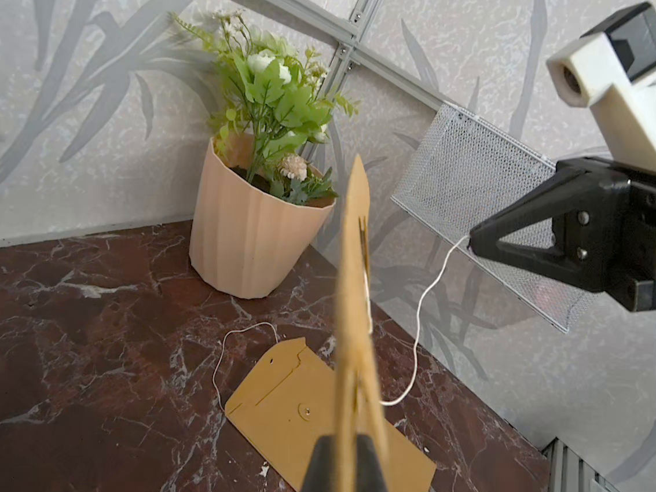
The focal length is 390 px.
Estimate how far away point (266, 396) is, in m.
0.49
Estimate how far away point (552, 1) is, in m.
0.64
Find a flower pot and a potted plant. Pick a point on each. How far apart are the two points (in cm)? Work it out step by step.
Flower pot: at (252, 232), depth ≈ 52.6 cm
Potted plant: at (272, 107), depth ≈ 54.8 cm
Gap in the image plane ≈ 16.6 cm
Depth gap = 54.8 - 52.6 = 2.2 cm
Straight-line distance = √(gap in the image plane² + depth gap²) = √(16.6² + 2.2²) = 16.7 cm
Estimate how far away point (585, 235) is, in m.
0.23
